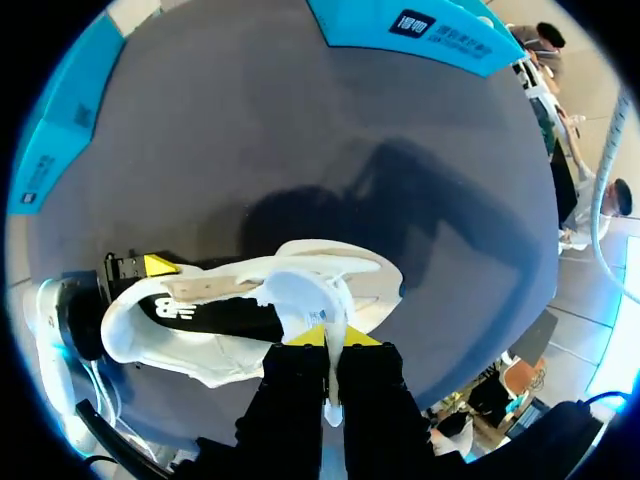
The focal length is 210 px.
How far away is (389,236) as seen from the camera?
0.786 feet

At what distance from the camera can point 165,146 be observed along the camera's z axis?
0.555ft

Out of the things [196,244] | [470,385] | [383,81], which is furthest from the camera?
[470,385]

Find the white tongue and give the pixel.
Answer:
[301,298]

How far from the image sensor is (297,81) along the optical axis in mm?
195

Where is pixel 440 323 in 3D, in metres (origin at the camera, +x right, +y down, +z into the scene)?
(0.161, 0.117, 0.273)

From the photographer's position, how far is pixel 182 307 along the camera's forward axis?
16.1 cm

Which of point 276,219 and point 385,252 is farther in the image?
point 385,252

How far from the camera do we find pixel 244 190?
0.656 ft

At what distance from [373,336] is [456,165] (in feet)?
0.874

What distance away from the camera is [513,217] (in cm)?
29.8

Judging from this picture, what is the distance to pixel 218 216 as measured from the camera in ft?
0.645

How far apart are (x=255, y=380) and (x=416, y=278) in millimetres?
250

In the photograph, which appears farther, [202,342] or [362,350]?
[202,342]

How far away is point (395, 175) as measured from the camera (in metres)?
0.234

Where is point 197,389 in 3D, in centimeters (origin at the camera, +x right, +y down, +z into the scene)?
(-19.9, 20.9, 20.5)

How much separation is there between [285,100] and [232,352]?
276mm

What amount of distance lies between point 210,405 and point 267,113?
16.11 inches
